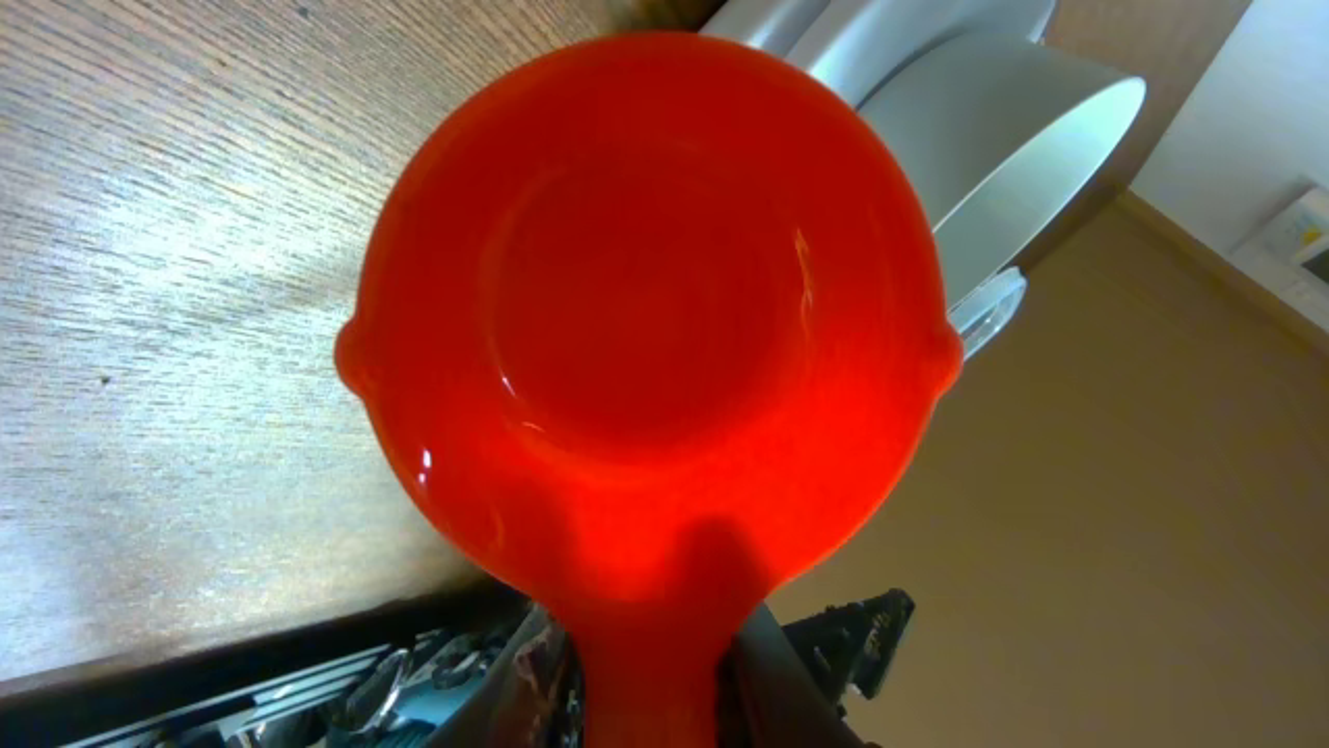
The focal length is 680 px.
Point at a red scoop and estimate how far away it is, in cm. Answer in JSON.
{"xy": [648, 345], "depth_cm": 9.7}
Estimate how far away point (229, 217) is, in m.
0.149
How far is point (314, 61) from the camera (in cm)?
13.5
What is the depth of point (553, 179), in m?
0.087
